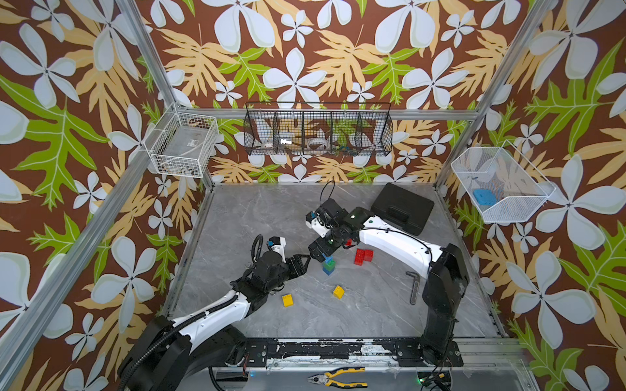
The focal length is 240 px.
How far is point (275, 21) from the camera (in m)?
0.72
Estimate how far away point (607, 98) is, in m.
0.54
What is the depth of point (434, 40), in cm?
76.9
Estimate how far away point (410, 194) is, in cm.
113.0
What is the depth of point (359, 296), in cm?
87.7
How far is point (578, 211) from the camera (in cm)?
59.4
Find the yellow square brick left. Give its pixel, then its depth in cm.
(288, 299), 84.7 cm
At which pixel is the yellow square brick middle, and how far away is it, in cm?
(339, 292), 86.6 cm
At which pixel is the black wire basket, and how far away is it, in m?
(289, 129), 1.010 m
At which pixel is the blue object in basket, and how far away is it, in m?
(484, 196), 0.823 m
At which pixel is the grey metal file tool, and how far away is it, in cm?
(416, 282), 90.1 cm
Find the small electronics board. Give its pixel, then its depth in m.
(430, 378), 0.750 m
